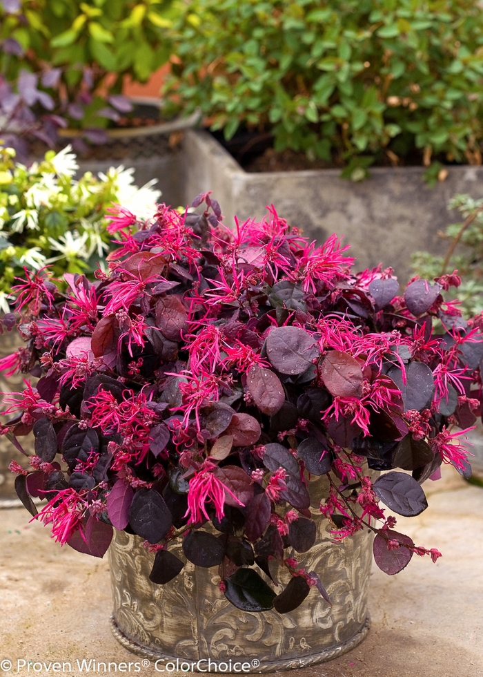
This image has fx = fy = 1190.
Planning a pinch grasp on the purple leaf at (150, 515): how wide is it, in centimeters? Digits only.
4.0
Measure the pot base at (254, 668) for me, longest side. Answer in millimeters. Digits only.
260
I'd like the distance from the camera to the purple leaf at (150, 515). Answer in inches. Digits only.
45.5
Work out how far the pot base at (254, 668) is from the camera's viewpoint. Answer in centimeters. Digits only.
127.8
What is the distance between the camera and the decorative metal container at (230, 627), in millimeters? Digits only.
1263
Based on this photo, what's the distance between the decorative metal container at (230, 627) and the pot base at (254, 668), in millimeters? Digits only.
56
